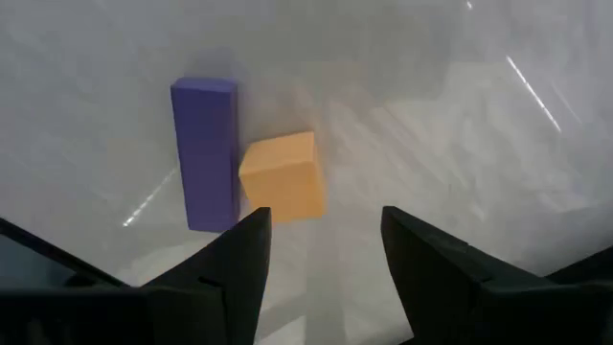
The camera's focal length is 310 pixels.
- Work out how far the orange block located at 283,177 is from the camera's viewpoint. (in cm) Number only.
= 12
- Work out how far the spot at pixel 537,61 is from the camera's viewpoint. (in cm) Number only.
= 12
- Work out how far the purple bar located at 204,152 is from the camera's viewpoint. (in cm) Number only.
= 13
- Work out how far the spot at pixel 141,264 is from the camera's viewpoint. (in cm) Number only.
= 20
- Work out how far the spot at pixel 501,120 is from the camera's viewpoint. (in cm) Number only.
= 13
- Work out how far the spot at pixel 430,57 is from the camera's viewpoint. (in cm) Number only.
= 12
